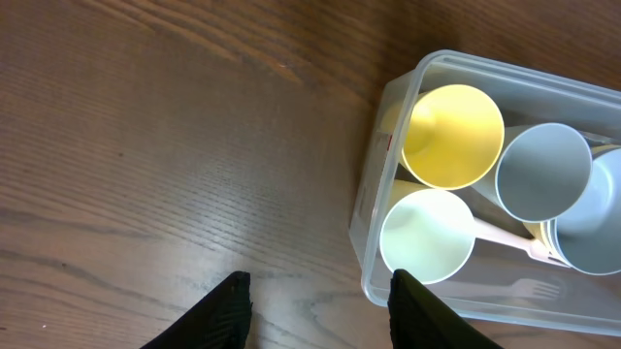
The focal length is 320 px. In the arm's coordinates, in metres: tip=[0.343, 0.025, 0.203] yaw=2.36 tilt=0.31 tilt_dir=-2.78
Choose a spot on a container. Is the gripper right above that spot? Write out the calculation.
Container: pixel (507, 289)
Where the gripper would land: (283, 171)
Offset right in the image ≈ 0.258 m
Offset up in the image ≈ -0.140 m
Image right, in the arm's axes = (cos(yaw), sin(yaw)) = (cos(2.36), sin(2.36)) = (-0.710, 0.704)
Image up, in the arm's axes = (-sin(yaw), cos(yaw)) = (-0.704, -0.710)
Move = offset right · image right + offset up · image up = 0.258 · (-0.710, 0.704) + (-0.140) · (-0.704, -0.710) = (-0.085, 0.281) m
Target = tip + move = (0.343, 0.025) + (-0.085, 0.281) = (0.258, 0.306) m
Length of the move = √((-0.085)² + 0.281²) = 0.294 m
Lined up (within 0.02 m)? 0.294 ≥ 0.02, so no
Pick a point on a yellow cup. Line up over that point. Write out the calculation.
Yellow cup: pixel (456, 130)
Where the gripper would land: (283, 171)
Offset right in the image ≈ 0.147 m
Offset up in the image ≈ 0.043 m
Image right, in the arm's axes = (cos(yaw), sin(yaw)) = (cos(2.36), sin(2.36)) = (-0.710, 0.704)
Image up, in the arm's axes = (-sin(yaw), cos(yaw)) = (-0.704, -0.710)
Move = offset right · image right + offset up · image up = 0.147 · (-0.710, 0.704) + 0.043 · (-0.704, -0.710) = (-0.135, 0.073) m
Target = tip + move = (0.343, 0.025) + (-0.135, 0.073) = (0.208, 0.098) m
Length of the move = √((-0.135)² + 0.073²) = 0.153 m
Lined up before moving (within 0.02 m)? 0.153 ≥ 0.02, so no
